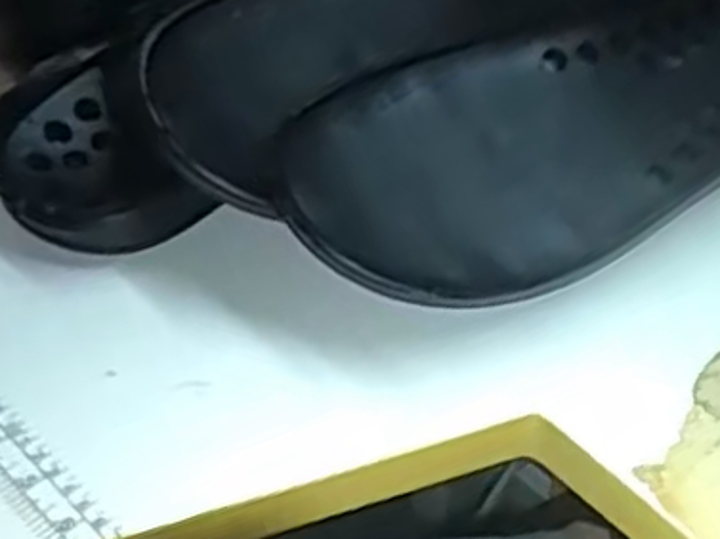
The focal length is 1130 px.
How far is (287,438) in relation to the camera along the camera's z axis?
0.52m

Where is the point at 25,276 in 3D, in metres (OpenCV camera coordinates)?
(-0.147, 0.004, 0.515)

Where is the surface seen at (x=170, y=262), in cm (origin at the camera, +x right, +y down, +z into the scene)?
(-8.5, -0.3, 51.8)

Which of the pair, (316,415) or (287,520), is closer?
(287,520)

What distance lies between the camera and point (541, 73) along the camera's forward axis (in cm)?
50.0

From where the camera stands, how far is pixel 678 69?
1.709 ft

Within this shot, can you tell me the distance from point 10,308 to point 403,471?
188mm

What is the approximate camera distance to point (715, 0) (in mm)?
541

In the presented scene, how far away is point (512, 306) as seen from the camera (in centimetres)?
48.4

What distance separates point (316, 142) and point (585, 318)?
0.14 meters

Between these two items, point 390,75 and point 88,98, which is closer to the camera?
point 390,75

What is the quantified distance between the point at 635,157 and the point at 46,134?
0.27 metres

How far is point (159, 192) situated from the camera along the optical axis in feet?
1.65

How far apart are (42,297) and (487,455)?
0.21 metres

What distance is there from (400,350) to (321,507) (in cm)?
8.0

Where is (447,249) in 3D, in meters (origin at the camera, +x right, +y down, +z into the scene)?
(0.036, -0.008, 0.462)

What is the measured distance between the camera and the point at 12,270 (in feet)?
1.69

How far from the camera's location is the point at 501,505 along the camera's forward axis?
3.170ft

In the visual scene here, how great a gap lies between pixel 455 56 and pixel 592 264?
10.8 centimetres

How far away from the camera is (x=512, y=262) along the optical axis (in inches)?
18.48
